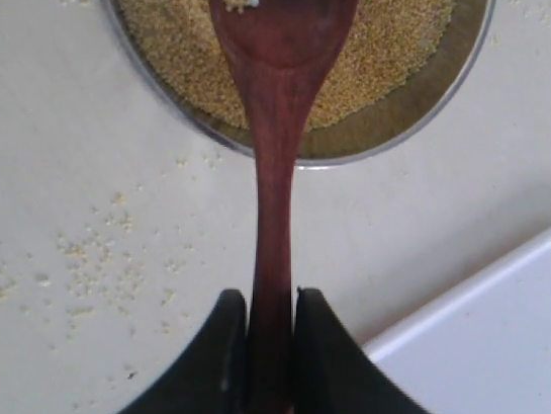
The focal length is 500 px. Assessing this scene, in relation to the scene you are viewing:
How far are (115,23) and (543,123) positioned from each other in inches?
9.87

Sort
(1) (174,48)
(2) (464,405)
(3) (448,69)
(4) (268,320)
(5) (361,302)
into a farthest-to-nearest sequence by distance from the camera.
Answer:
(2) (464,405) > (5) (361,302) > (3) (448,69) > (1) (174,48) > (4) (268,320)

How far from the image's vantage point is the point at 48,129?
189 mm

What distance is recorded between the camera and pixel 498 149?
0.916 ft

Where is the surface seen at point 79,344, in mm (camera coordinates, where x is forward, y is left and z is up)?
(208, 81, -57)

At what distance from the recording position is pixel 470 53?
17.3 cm

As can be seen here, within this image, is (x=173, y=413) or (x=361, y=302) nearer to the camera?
(x=173, y=413)

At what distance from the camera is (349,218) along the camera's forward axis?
0.249m

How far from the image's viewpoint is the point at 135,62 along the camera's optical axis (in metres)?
0.138

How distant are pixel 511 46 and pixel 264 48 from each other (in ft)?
0.693

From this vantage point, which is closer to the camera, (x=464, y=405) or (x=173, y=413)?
(x=173, y=413)

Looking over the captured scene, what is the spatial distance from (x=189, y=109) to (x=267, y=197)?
6.2 centimetres

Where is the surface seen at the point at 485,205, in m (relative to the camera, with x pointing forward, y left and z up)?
(0.282, -0.118, 0.001)

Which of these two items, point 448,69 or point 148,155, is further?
point 148,155

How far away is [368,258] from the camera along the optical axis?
257 mm

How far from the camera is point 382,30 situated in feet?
0.615

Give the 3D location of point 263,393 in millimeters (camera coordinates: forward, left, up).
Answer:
(98, 2, -36)

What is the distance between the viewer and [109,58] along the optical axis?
19.3 cm

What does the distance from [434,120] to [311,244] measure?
0.091 m

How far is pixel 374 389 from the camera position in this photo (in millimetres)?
78

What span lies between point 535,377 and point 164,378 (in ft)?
1.023

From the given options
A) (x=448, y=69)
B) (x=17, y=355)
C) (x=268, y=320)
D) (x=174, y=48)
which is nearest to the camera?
(x=268, y=320)

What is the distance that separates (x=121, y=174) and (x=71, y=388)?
0.091 m
